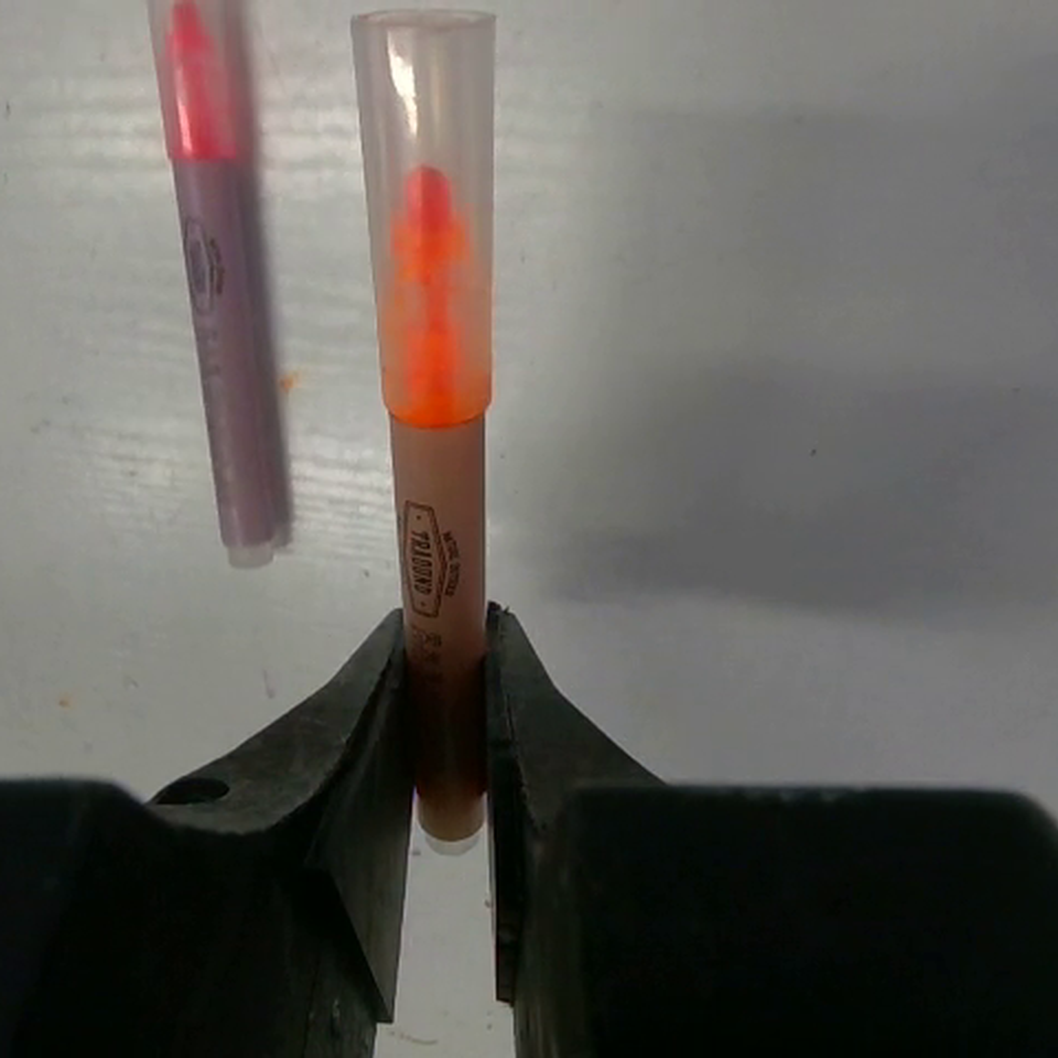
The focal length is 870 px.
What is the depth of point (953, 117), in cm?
13.5
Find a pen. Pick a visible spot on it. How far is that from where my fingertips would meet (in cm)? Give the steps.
Where the fingertips would meet: pixel (452, 631), depth ~ 14.9 cm
Pen: pixel (208, 120), depth ~ 15.2 cm
Ahead = object depth - fingertip depth = 15.2 - 14.9 = 0.3 cm
Right of the fingertips ~ -4.3 cm
Down from the fingertips ~ -9.0 cm
Total distance = sqrt(ahead**2 + right**2 + down**2) = sqrt(0.3**2 + (-4.3)**2 + (-9.0)**2) = 10.0 cm
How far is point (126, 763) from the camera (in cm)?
22.0
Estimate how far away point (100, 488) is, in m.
0.190
